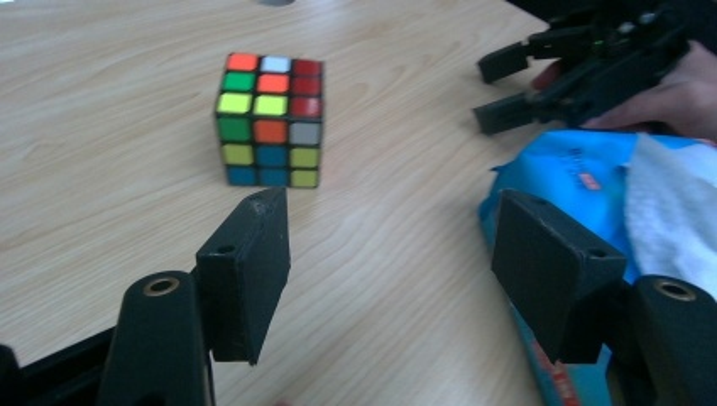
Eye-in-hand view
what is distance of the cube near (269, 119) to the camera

about 18.7 cm

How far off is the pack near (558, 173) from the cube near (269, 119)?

about 14.7 cm

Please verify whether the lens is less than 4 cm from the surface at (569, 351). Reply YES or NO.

NO

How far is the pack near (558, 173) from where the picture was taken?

about 18.0 cm

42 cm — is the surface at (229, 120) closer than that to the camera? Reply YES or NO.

YES

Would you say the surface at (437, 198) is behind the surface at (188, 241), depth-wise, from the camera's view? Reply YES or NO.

YES

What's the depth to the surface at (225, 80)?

about 19.7 cm

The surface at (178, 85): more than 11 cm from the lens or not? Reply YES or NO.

YES

